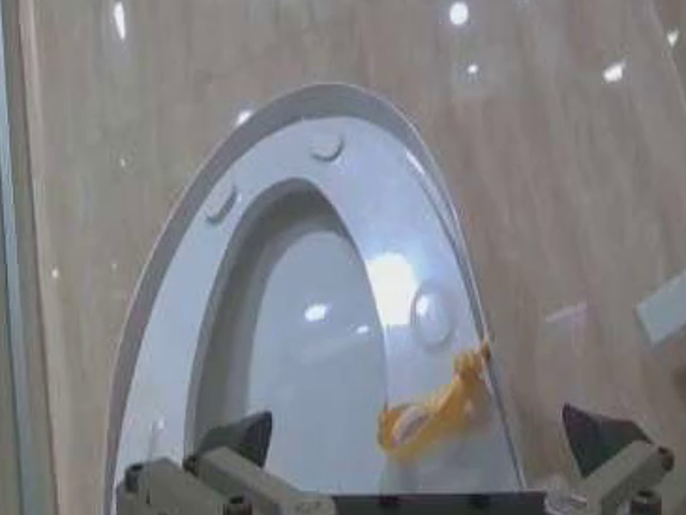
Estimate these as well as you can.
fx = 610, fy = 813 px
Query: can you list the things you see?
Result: i can see a white toilet with its seat, a crumpled yellow-orange item on the seat, a shiny beige surface behind it and the gripper's two fingers.
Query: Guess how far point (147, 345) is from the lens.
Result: 24.4 inches
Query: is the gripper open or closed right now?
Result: it's open
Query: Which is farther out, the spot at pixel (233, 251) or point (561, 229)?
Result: point (561, 229)
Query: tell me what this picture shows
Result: it's a view from above a white toilet with a crumpled yellow-orange item on the right side of its seat, and an open gripper at the bottom of the picture.
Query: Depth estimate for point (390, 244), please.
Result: 20.5 inches
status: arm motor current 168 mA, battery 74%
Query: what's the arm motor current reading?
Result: the arm motor current is 168 mA.
